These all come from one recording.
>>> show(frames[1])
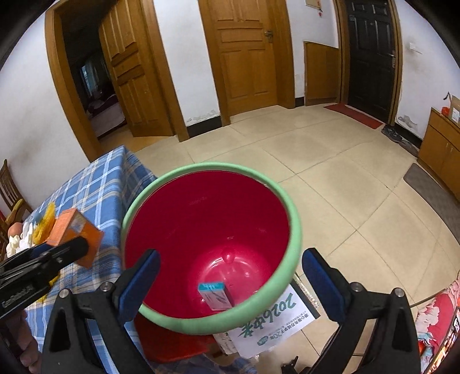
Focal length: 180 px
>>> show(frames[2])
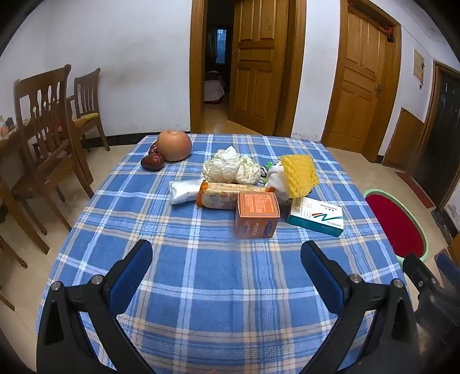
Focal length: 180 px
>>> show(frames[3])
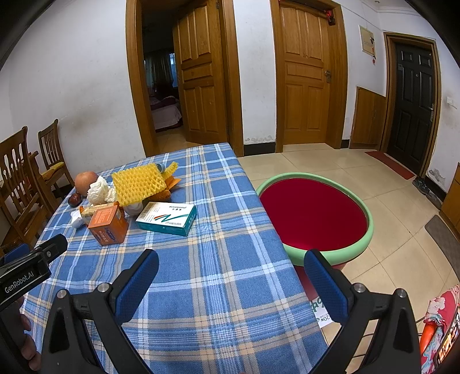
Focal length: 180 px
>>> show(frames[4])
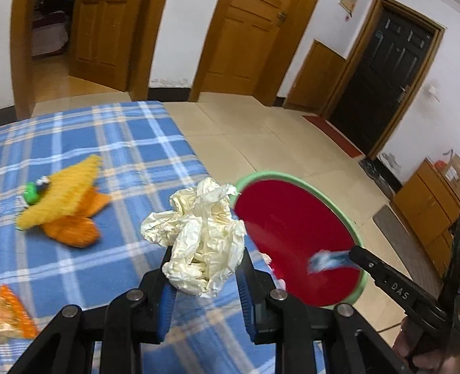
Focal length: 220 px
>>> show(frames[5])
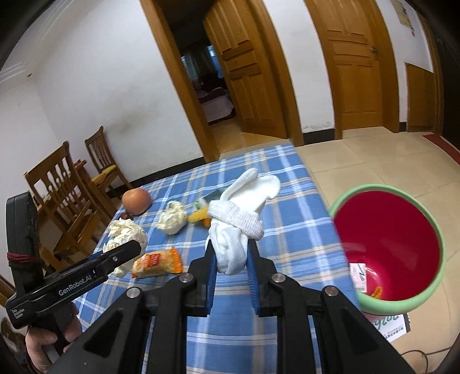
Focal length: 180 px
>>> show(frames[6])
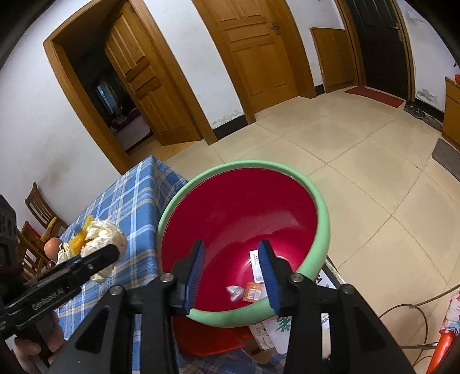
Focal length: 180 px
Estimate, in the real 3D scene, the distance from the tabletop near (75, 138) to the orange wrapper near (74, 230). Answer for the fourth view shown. 170 millimetres
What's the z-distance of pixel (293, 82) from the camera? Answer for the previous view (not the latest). 1180 millimetres
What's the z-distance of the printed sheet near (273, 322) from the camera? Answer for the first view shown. 303 millimetres
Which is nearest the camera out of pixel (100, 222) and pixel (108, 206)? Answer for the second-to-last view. pixel (100, 222)
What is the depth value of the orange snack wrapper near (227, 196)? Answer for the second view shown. 238 millimetres
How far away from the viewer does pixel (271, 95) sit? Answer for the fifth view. 1515 millimetres
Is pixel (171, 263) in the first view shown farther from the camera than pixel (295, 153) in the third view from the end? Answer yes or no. no
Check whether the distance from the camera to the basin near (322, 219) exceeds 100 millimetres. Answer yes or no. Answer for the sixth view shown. yes
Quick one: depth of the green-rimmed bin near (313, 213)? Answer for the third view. 422 millimetres
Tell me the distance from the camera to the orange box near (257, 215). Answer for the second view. 201 millimetres
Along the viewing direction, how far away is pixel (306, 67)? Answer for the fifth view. 1070 millimetres
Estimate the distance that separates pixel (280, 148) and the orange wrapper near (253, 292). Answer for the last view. 1107 millimetres
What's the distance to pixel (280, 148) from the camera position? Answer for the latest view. 1215 millimetres
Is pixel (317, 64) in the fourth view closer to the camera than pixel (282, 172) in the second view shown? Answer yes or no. no
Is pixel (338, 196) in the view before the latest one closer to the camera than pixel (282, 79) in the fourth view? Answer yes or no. yes
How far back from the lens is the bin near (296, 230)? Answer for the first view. 169 millimetres
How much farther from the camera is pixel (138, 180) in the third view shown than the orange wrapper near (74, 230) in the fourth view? 99 millimetres
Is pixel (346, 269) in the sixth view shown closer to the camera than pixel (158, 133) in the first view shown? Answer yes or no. yes
